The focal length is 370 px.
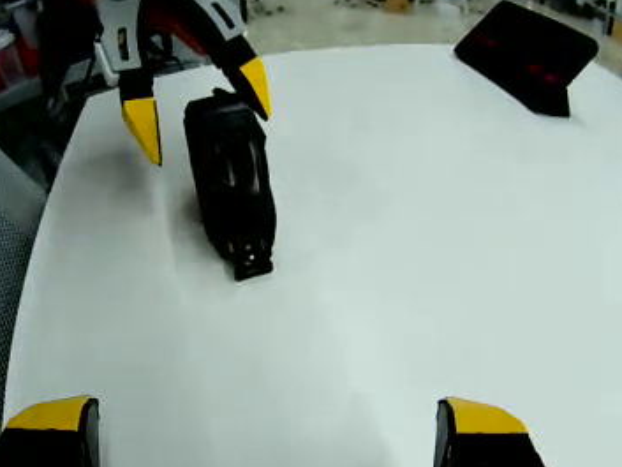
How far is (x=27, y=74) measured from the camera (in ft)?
2.583

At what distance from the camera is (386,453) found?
152 mm

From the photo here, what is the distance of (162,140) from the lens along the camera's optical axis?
33.9 cm

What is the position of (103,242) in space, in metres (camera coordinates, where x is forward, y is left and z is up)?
(0.242, 0.150, -0.008)

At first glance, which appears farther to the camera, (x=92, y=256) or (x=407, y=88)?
(x=407, y=88)

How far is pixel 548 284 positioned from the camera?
0.222 meters

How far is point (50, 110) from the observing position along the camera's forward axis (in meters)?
1.116

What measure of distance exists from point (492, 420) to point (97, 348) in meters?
0.198

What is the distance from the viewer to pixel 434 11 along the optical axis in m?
3.460

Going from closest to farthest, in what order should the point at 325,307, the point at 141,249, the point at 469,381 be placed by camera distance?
1. the point at 469,381
2. the point at 325,307
3. the point at 141,249

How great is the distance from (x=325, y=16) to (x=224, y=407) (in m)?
3.635

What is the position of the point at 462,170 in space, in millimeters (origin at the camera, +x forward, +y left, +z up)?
(312, -137, 55)

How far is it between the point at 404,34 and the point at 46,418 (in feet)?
10.821

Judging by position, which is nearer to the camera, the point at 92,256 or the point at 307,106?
the point at 92,256

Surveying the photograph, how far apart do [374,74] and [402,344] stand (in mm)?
378

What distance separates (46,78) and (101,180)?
79.6 centimetres

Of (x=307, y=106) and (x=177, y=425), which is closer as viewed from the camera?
(x=177, y=425)

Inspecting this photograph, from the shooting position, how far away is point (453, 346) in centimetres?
19.3

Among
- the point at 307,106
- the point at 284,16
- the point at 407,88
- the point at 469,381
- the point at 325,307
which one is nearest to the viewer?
the point at 469,381

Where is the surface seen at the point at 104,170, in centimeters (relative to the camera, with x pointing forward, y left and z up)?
(30.7, 19.1, 5.9)

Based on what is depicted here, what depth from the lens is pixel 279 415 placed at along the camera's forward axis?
166 mm

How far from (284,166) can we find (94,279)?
0.175 meters

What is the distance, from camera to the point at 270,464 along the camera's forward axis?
14.8 cm
